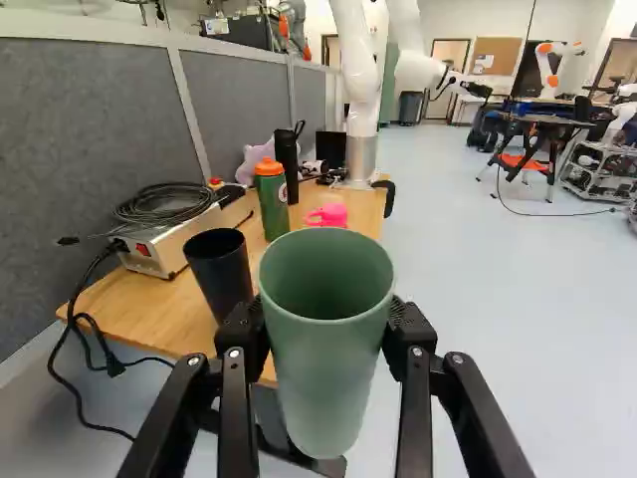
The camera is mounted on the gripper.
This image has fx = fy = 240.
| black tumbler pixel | (222, 270) |
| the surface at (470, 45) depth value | 586.2 centimeters |
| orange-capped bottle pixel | (272, 203) |
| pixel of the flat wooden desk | (149, 308) |
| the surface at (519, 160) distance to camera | 281.3 centimeters |
